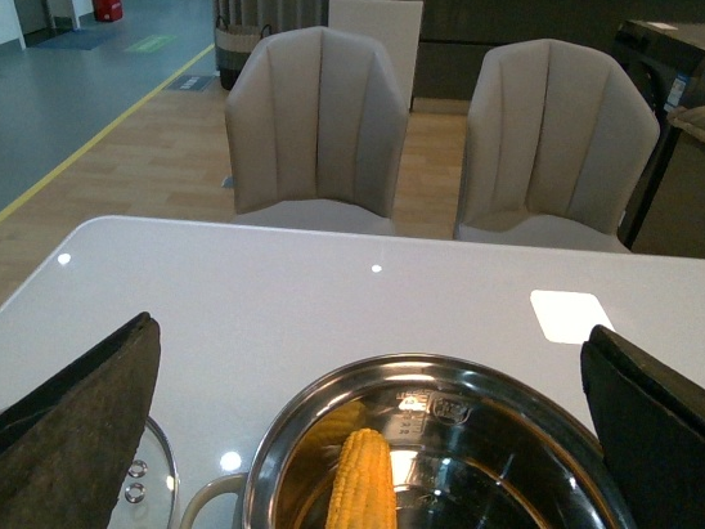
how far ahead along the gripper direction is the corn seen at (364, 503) The corn seen at (364, 503): 0.102 m.
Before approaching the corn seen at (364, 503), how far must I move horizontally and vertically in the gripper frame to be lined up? You'd move 0.017 m right and 0.223 m down.
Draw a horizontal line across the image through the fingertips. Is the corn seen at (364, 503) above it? No.
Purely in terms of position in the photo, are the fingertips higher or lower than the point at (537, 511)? The fingertips are higher in the photo.
